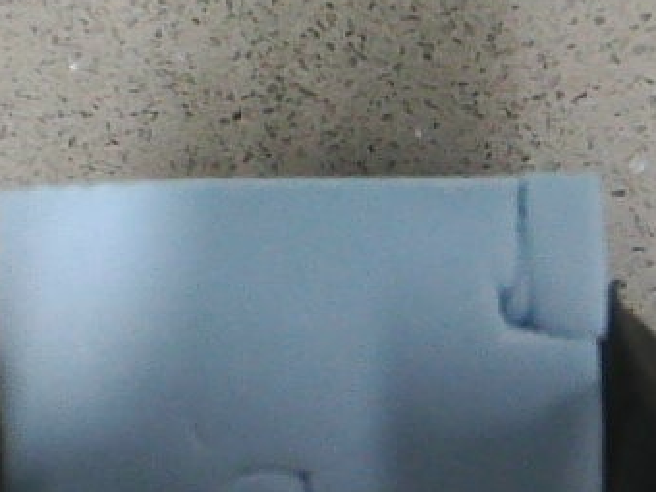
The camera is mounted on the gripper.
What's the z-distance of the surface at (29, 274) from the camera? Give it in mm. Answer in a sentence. The surface at (29, 274) sits about 94 mm away.
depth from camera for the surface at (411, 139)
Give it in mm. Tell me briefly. About 228 mm from the camera.
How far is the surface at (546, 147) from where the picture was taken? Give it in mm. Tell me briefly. Somewhere near 219 mm.
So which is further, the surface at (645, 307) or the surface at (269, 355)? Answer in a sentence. The surface at (645, 307), it's more distant.
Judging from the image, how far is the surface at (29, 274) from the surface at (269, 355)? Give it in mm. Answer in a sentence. I'd say 25 mm.
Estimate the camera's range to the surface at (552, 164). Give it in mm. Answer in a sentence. It's roughly 219 mm from the lens.
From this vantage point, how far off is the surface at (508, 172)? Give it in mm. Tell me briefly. Looks like 221 mm.
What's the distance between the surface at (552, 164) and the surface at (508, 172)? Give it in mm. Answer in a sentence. It comes to 10 mm.
